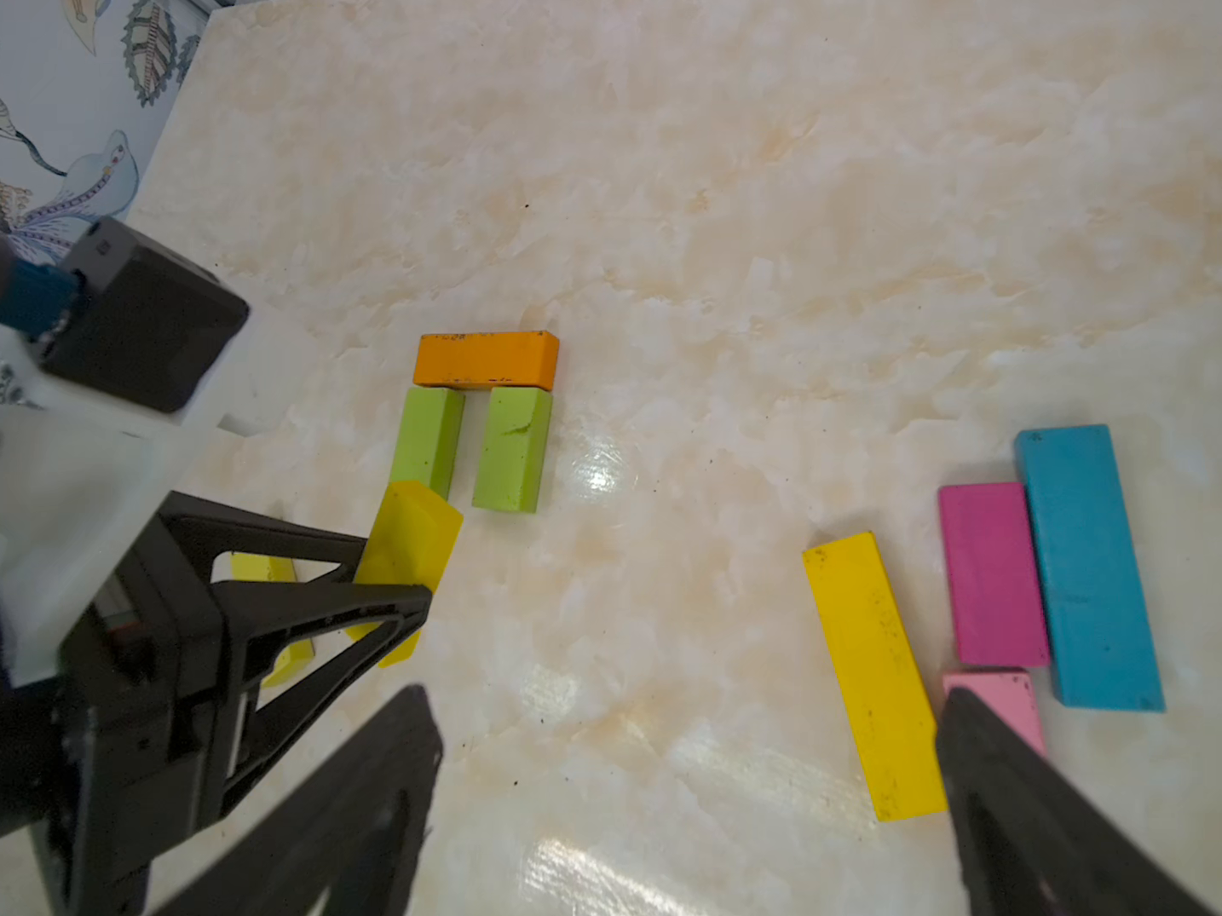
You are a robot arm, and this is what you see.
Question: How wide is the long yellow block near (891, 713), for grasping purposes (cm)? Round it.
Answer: 3

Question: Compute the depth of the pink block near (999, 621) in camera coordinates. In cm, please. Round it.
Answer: 21

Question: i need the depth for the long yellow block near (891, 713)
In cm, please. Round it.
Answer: 21

